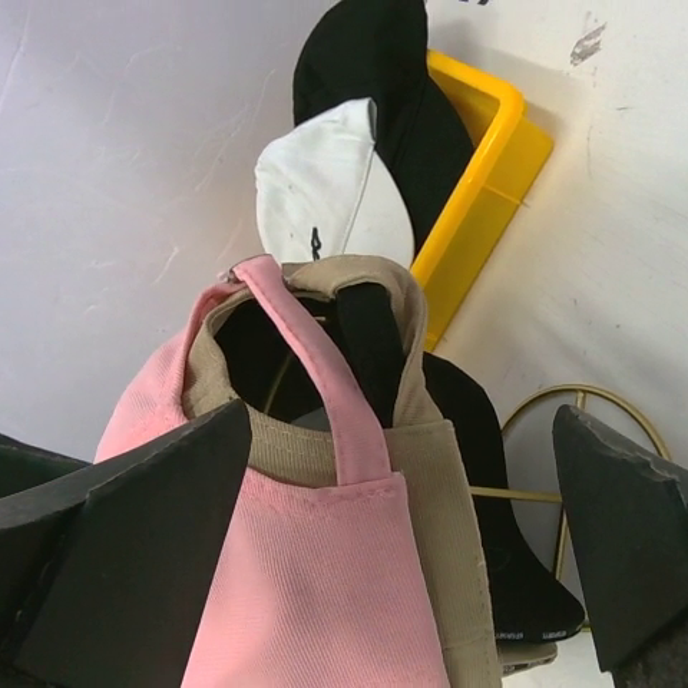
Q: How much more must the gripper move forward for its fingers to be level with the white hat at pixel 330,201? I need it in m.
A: It's 0.308 m.
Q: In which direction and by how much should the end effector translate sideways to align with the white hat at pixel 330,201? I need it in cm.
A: Around 7.4 cm left.
